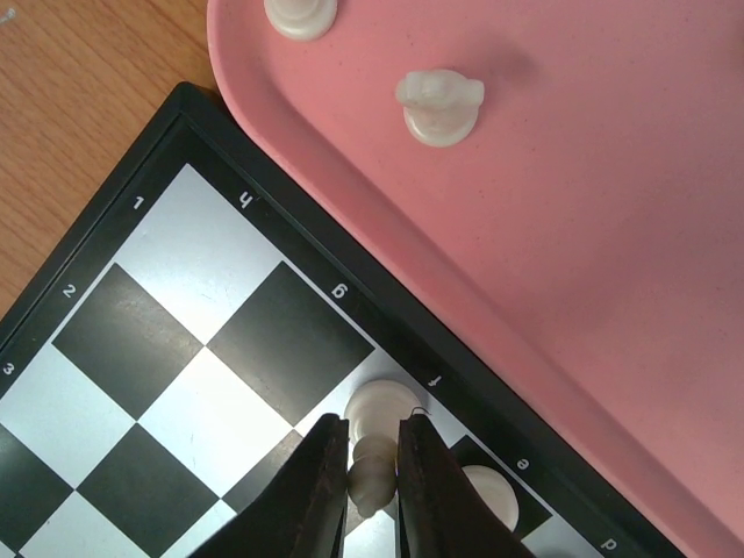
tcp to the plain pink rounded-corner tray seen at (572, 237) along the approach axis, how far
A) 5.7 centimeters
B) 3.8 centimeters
B) 3.8 centimeters

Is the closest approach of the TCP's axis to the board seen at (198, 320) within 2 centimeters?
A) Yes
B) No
B) No

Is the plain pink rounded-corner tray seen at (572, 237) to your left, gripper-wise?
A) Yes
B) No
B) No

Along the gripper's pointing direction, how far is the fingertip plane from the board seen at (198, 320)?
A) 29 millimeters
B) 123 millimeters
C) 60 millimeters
A) 29 millimeters

